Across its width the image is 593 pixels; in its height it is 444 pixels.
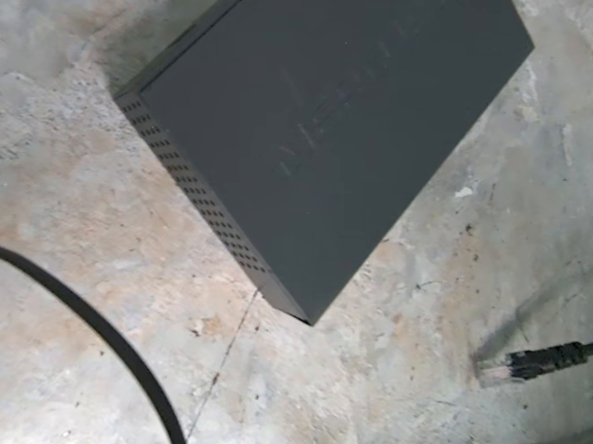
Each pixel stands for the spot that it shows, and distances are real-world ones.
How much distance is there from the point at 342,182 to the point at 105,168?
86mm

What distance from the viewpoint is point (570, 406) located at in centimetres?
32.9

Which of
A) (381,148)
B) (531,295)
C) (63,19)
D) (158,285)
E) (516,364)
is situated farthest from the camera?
(531,295)

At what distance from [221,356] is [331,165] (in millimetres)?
79

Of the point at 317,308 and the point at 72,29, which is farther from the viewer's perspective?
the point at 317,308

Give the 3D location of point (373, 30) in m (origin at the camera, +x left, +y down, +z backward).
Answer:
(-0.026, -0.068, -0.205)

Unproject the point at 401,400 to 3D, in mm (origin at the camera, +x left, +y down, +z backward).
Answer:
(-43, 75, -259)

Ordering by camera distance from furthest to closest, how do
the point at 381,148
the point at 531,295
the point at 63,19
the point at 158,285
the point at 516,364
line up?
1. the point at 531,295
2. the point at 516,364
3. the point at 381,148
4. the point at 158,285
5. the point at 63,19

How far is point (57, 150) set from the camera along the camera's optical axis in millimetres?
163

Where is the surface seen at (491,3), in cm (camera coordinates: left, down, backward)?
(-7.8, -8.7, -24.1)

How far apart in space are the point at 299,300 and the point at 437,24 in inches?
4.64

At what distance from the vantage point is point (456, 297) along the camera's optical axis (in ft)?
0.91

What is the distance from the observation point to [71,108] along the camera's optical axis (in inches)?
6.49

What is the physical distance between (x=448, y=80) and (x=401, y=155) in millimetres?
38

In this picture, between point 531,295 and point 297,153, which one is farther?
point 531,295

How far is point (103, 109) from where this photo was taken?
0.17 m

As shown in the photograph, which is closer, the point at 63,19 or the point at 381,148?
the point at 63,19

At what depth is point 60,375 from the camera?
168 mm

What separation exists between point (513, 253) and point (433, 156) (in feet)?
0.32

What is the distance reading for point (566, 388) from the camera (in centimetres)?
32.7

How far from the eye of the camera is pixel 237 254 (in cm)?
19.9

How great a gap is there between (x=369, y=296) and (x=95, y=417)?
12.5cm

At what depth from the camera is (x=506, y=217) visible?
293 millimetres
